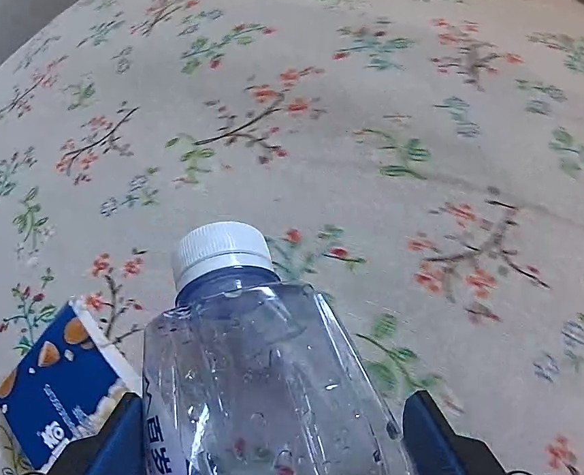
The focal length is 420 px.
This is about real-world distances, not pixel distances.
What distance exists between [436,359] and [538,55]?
180 mm

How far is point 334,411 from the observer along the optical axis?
9.6 centimetres

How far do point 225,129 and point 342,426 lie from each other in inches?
5.86

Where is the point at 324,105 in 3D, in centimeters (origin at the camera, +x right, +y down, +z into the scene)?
(1.5, -6.2, 18.9)

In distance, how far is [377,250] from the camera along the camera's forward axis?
0.155 metres

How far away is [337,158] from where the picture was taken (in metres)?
0.177

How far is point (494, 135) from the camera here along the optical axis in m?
0.168

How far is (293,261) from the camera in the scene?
0.520ft

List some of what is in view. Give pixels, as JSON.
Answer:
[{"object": "crushed clear plastic bottle", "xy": [279, 429]}]

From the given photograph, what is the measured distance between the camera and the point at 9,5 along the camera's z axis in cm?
38.5

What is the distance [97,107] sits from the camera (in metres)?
0.228

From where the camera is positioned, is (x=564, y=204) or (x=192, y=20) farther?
(x=192, y=20)

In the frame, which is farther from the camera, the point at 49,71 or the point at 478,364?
the point at 49,71

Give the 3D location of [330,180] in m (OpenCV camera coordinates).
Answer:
(0.016, -0.024, 0.173)

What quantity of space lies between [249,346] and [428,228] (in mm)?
90

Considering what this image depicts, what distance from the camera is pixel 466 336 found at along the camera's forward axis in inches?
5.28

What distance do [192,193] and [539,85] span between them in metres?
0.181

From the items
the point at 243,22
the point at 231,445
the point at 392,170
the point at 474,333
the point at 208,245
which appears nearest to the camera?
the point at 231,445
